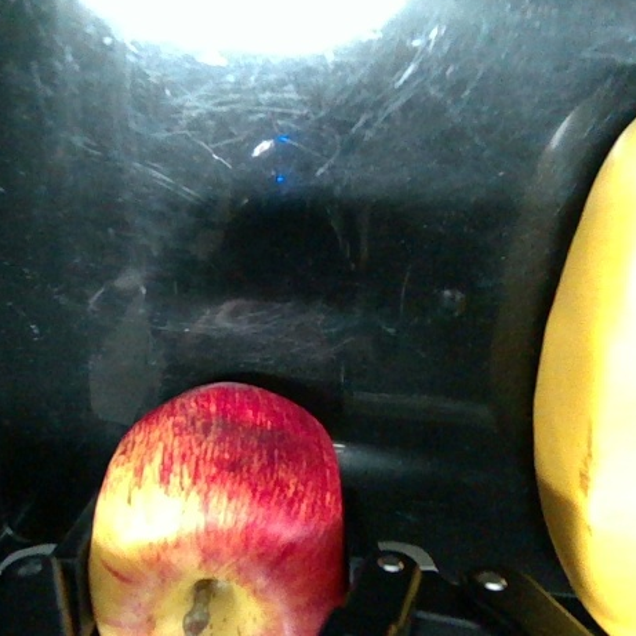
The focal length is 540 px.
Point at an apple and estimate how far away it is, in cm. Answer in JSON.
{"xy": [218, 513], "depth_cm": 11.9}
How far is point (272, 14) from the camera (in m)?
0.136
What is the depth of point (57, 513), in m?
0.197
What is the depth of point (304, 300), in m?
0.163
